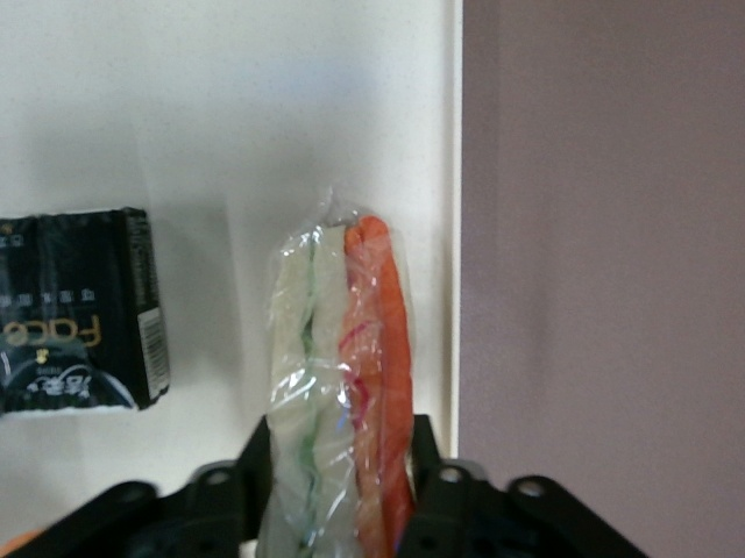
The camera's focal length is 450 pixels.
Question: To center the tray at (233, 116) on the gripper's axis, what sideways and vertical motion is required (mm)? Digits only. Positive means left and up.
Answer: +48, +114

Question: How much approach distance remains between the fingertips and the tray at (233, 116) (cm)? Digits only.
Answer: 3.7

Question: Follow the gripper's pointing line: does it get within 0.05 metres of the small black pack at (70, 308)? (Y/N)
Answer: N

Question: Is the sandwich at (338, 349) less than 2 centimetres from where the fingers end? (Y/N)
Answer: N

